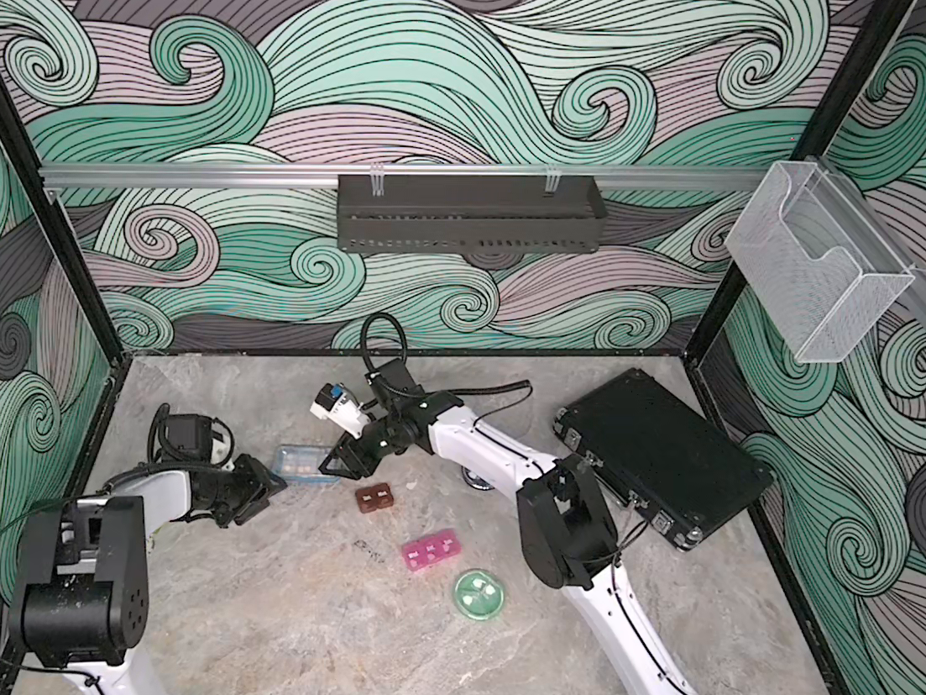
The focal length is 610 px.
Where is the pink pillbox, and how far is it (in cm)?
(419, 553), 94.0 cm
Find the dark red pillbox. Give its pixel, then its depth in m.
(374, 497), 0.993 m
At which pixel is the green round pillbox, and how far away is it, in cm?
(478, 595), 89.8 cm
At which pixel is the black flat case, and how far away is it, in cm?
(682, 475), 99.7 cm
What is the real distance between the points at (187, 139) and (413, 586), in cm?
76.9
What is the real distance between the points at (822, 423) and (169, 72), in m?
1.104
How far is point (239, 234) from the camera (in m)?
1.072
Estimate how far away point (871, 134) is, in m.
0.842
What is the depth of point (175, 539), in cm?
97.5
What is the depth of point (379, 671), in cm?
84.5
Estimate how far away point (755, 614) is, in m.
0.897
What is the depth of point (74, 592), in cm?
49.7
